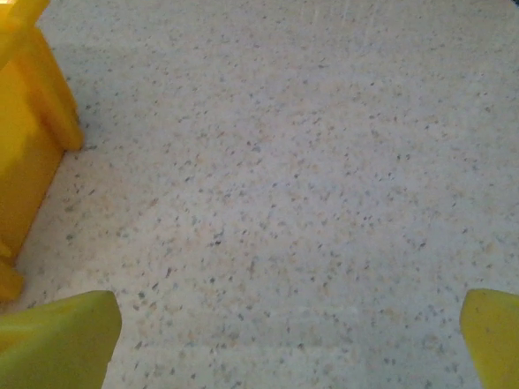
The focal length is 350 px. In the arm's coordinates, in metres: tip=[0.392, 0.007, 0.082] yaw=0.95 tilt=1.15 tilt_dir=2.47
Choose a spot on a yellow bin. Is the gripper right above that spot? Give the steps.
Yellow bin: at (40, 128)
Going straight down, the gripper lands at: (270, 366)
Offset right in the image: about -0.124 m
Offset up in the image: about 0.101 m
Image right, in the arm's axes = (cos(yaw), sin(yaw)) = (cos(0.95), sin(0.95)) = (0.582, 0.813)
Image up, in the arm's axes = (-sin(yaw), cos(yaw)) = (-0.813, 0.582)
Move = offset right * image right + offset up * image up = -0.124 * (0.582, 0.813) + 0.101 * (-0.813, 0.582) = (-0.154, -0.042) m
New position = tip + move = (0.392, 0.007) + (-0.154, -0.042) = (0.238, -0.035) m
Distance to move = sqrt((-0.154)^2 + (-0.042)^2) = 0.160 m
Lined up (within 0.02 m)? 0.160 >= 0.02, so no
